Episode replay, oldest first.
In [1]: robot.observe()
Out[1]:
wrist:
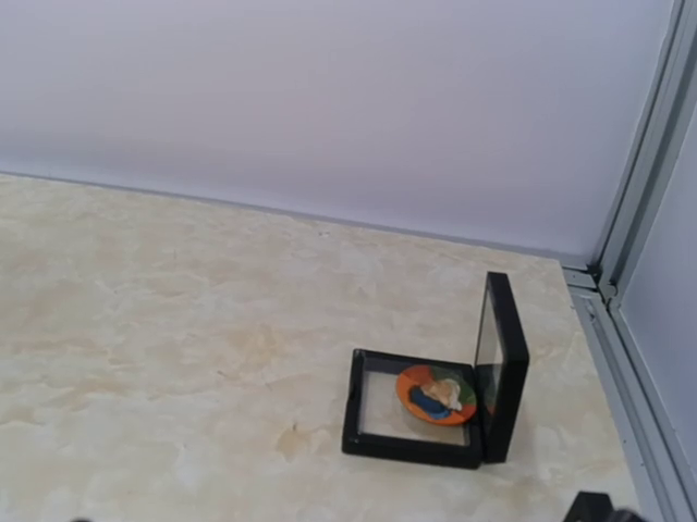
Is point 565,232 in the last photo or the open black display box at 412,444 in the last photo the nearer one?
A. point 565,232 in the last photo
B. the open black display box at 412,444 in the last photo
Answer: B
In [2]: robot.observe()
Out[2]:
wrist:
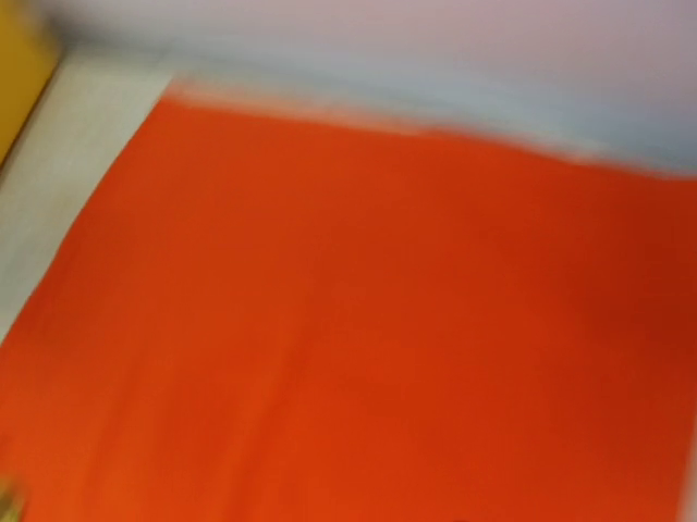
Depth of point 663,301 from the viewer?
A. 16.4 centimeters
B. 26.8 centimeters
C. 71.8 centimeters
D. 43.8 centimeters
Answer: B
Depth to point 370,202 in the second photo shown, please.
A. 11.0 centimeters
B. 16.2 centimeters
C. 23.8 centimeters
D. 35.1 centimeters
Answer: D
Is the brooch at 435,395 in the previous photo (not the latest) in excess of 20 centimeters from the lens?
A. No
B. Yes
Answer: B
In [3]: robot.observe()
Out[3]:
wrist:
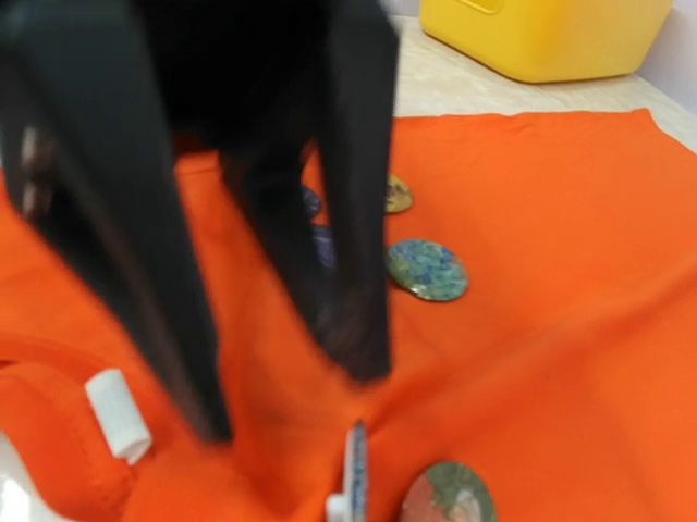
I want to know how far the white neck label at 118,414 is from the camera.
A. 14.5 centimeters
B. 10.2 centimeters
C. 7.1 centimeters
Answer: A
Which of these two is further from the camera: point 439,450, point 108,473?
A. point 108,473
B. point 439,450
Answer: B
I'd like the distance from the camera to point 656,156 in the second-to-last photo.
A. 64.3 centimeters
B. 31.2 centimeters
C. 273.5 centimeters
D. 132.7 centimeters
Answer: B
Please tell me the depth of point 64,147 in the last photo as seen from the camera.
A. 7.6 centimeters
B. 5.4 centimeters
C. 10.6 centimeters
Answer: A
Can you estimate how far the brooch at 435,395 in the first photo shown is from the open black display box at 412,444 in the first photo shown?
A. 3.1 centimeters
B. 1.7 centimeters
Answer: A
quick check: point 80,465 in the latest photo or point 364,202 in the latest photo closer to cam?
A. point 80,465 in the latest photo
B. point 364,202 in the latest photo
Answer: B
